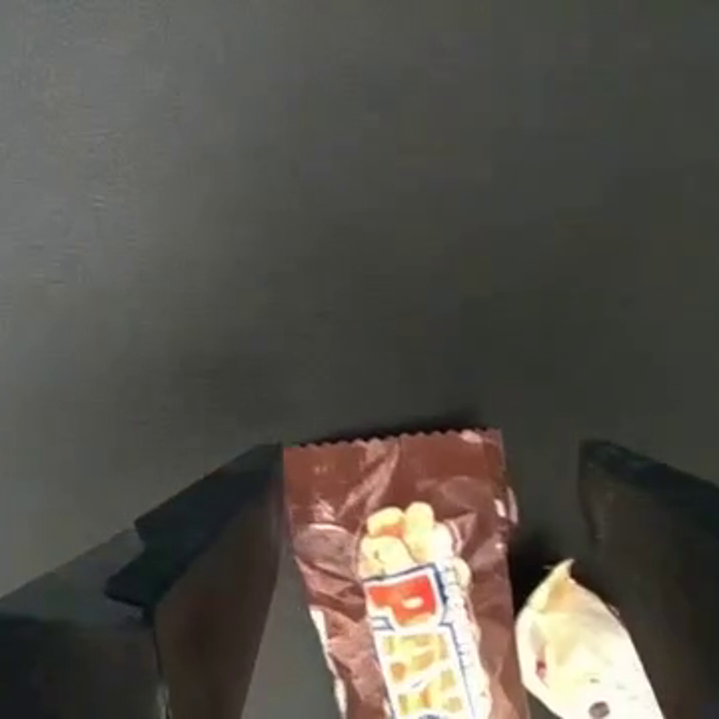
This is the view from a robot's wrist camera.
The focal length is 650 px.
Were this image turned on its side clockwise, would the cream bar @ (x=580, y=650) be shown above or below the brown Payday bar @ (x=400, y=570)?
Below
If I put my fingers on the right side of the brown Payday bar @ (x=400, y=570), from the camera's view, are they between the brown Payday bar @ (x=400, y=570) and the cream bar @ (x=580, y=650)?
Yes
